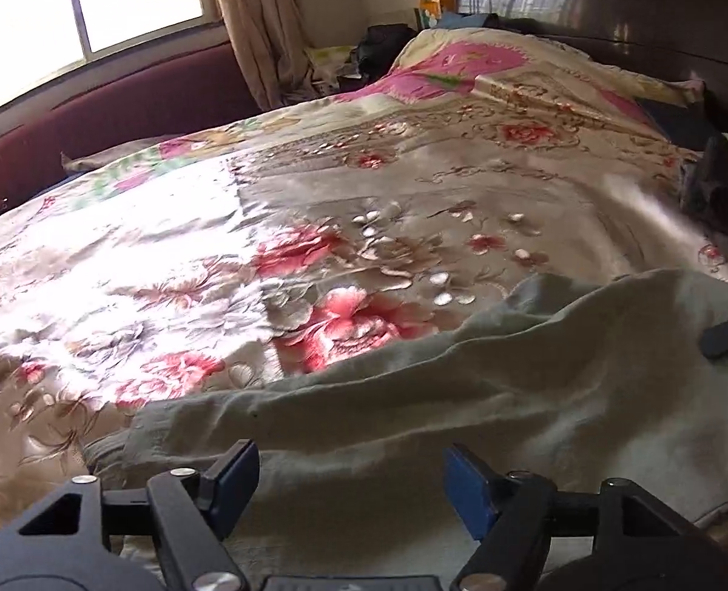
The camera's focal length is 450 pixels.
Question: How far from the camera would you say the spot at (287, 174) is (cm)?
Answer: 64.9 cm.

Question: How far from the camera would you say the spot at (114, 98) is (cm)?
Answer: 175.0 cm.

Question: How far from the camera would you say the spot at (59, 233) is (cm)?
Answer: 63.5 cm.

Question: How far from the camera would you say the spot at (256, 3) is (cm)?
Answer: 184.1 cm.

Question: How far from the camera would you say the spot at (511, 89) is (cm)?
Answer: 80.2 cm.

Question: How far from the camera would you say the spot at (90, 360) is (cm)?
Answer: 31.3 cm.

